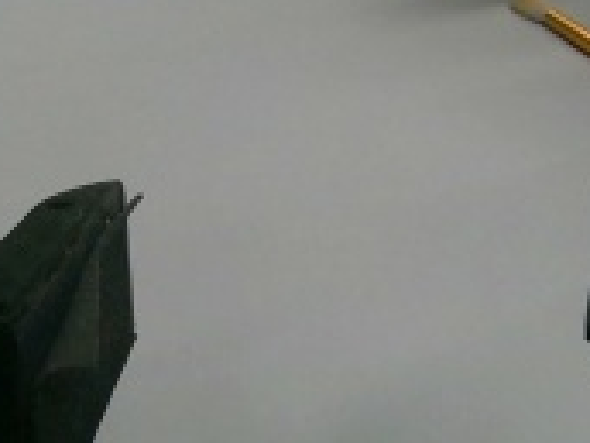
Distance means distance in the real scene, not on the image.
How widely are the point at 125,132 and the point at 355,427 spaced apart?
0.402 ft

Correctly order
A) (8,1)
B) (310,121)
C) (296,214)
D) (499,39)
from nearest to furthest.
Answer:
(296,214) < (310,121) < (8,1) < (499,39)

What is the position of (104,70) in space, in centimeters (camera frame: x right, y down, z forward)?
(-6.8, -5.4, 26.5)

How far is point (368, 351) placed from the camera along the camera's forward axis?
196 millimetres

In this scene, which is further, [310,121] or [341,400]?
[310,121]

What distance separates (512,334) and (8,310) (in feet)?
0.542

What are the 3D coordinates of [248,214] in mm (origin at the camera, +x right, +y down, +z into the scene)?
(-14, -2, 225)

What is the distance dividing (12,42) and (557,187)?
20.1cm

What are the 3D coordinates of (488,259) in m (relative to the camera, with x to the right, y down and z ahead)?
(0.059, 0.011, 0.226)

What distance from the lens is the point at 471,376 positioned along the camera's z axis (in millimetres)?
196

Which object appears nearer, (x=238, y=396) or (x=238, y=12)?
(x=238, y=396)

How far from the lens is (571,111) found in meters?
0.287

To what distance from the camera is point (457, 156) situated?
25.9 centimetres

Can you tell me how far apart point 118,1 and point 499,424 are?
217 mm

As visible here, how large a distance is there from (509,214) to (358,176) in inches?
1.98

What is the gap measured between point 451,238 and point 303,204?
0.047 metres

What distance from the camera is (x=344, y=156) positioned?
25.0 centimetres

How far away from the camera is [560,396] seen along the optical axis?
0.195 m

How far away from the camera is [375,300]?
209 mm

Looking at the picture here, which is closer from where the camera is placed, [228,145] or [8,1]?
[228,145]

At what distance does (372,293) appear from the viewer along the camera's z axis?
0.691 ft

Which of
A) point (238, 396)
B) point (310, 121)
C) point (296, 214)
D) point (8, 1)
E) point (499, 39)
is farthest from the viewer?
point (499, 39)

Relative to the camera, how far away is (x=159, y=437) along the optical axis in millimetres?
171
